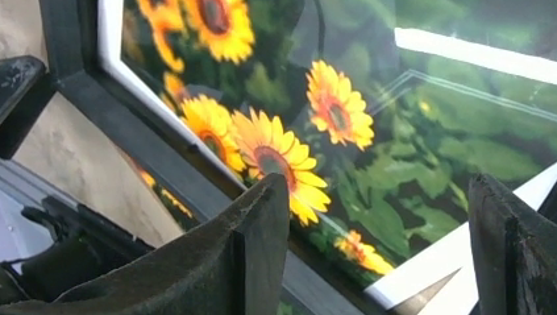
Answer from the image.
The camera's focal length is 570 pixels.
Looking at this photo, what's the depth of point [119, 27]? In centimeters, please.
About 38.4 cm
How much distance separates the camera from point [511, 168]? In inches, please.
About 8.4 in
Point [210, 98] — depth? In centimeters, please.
About 34.8 cm
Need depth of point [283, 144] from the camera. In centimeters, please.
About 31.5 cm
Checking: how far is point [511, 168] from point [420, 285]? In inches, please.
About 3.8 in
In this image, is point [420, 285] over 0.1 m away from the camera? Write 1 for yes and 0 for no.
1
